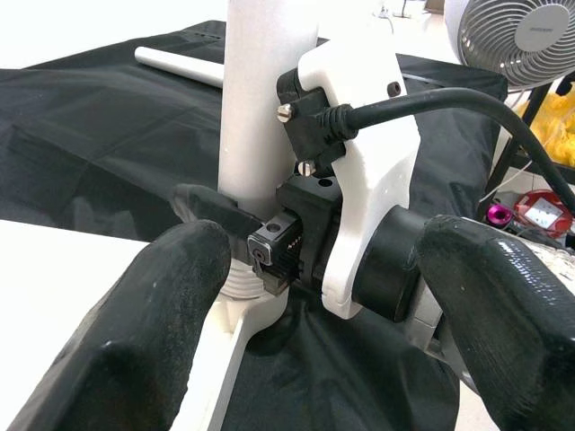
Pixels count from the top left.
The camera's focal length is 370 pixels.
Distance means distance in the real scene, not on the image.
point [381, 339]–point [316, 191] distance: 12 cm.
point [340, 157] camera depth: 12 cm.
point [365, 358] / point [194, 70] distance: 36 cm.
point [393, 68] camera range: 14 cm.
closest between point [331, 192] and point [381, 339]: Point [331, 192].
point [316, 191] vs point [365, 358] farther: Point [365, 358].
